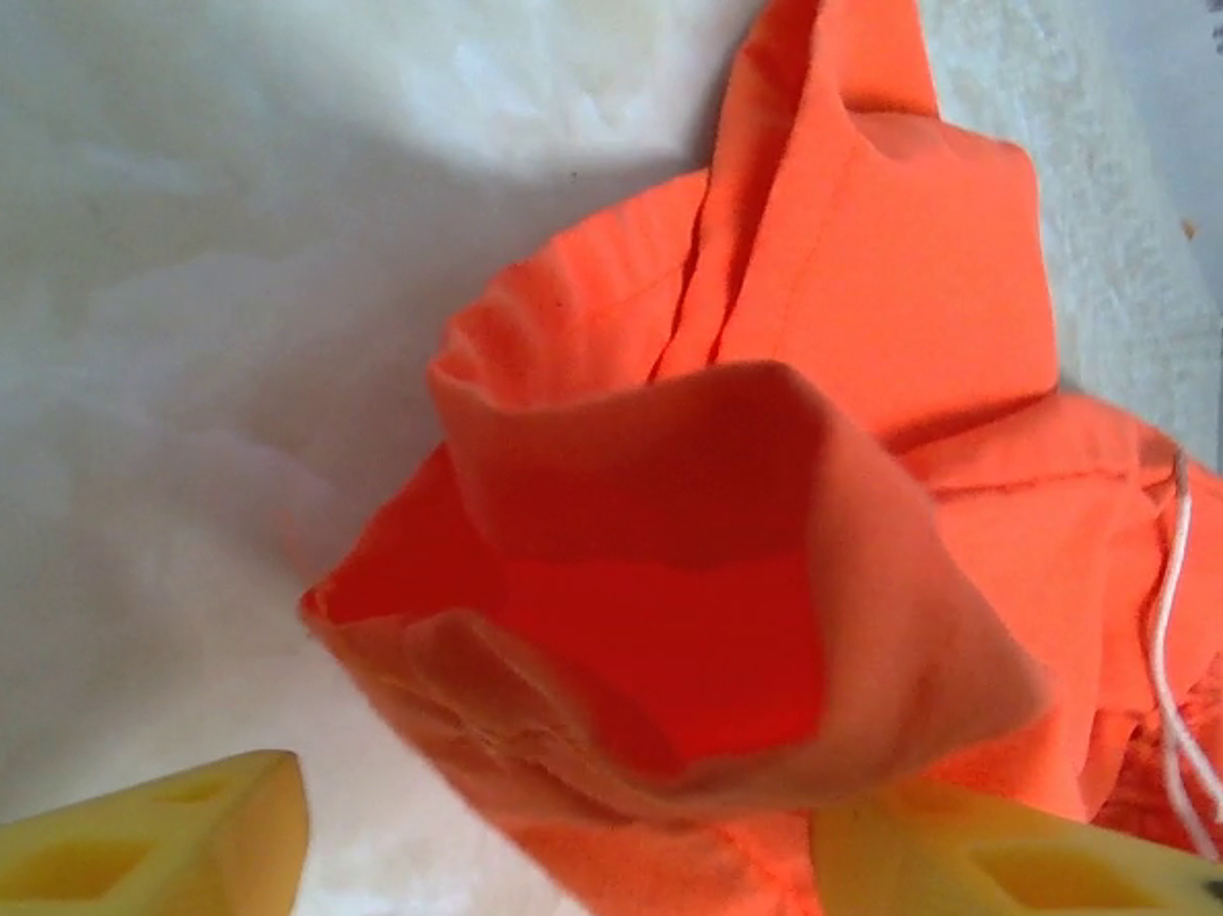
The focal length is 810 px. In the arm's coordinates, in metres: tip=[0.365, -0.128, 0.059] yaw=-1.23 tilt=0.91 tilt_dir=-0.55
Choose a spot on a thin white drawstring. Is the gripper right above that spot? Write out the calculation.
Thin white drawstring: pixel (1170, 711)
Where the gripper would land: (355, 732)
Gap right in the image ≈ 0.339 m
Gap up in the image ≈ -0.034 m (measured in the arm's xy plane; from this camera angle, the point appears above the landing spot)
Image right, in the arm's axes = (cos(yaw), sin(yaw)) = (cos(-1.23), sin(-1.23)) = (0.334, -0.942)
Image up, in the arm's axes = (-sin(yaw), cos(yaw)) = (0.942, 0.334)
Move = gap right × image right + gap up × image up = 0.339 × (0.334, -0.942) + (-0.034) × (0.942, 0.334) = (0.081, -0.331) m
Target = tip + move = (0.365, -0.128) + (0.081, -0.331) = (0.446, -0.459) m
Length of the move = √(0.081² + (-0.331)²) = 0.341 m
Lined up (within 0.02 m)? 0.341 ≥ 0.02, so no
